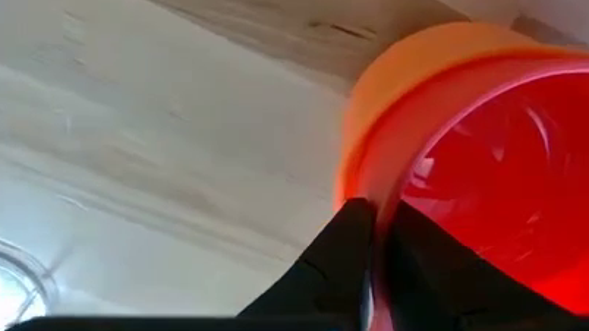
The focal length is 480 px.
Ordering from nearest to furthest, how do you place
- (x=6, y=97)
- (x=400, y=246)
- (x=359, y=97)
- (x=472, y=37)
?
(x=400, y=246)
(x=472, y=37)
(x=359, y=97)
(x=6, y=97)

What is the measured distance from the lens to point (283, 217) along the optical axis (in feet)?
0.64

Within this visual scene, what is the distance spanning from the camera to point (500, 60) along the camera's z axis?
11.1 centimetres

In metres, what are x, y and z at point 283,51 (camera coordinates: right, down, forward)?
(-0.004, -0.039, 0.164)

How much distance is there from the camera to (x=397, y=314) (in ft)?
0.29

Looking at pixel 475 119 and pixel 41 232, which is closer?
pixel 475 119

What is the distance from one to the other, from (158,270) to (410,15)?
0.486ft

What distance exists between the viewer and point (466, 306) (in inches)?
2.38

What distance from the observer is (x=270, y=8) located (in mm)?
157

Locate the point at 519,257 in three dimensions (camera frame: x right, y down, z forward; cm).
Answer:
(7.0, 2.9, 14.4)

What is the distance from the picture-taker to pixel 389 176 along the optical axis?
101mm

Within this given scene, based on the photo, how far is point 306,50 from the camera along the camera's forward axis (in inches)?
6.42

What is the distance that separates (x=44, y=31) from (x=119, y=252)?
0.307 feet

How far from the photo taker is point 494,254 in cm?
14.7

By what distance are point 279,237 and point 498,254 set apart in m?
0.09

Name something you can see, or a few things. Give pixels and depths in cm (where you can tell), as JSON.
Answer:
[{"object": "orange cup", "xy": [452, 56]}, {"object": "red cup", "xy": [567, 201], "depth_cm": 14.1}]

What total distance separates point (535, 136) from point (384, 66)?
0.173ft

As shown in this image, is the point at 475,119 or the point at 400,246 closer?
the point at 400,246
